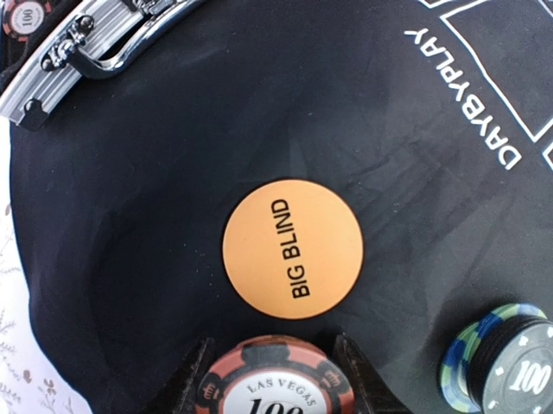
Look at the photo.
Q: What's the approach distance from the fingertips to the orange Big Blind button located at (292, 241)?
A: Estimated 0.021m.
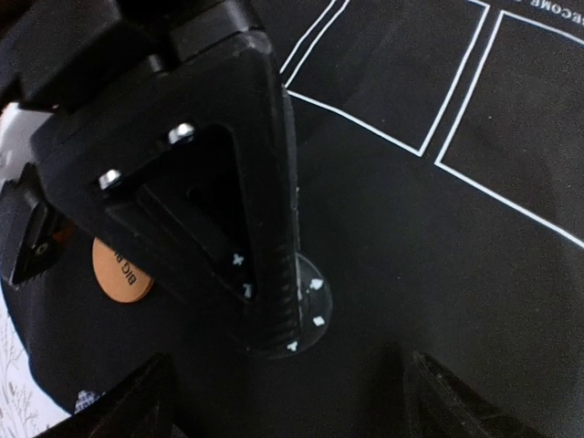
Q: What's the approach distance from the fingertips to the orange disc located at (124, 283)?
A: Estimated 0.052m.
